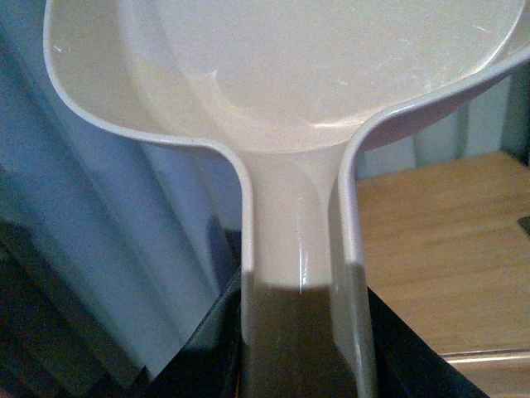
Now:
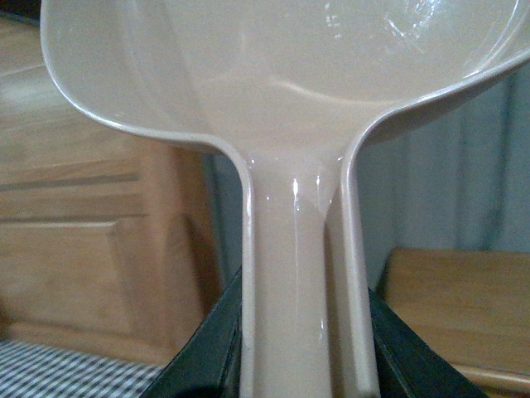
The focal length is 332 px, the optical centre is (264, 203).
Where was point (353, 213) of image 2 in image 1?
moved
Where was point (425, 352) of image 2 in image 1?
on the gripper
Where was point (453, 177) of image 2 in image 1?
hidden
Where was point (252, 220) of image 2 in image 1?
moved
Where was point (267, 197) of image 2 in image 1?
moved
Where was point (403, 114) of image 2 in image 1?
on the gripper
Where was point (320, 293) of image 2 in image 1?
moved
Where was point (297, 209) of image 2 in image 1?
moved
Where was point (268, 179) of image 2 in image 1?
moved
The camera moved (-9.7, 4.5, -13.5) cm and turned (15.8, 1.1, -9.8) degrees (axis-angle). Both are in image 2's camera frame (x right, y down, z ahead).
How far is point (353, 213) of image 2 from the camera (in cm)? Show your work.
Match in image 1: it moved, so can't triangulate
Depth ≈ 7.7 cm
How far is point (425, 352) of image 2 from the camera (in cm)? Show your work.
Match in image 1: it moves with the camera, so can't triangulate
Depth ≈ 7.0 cm
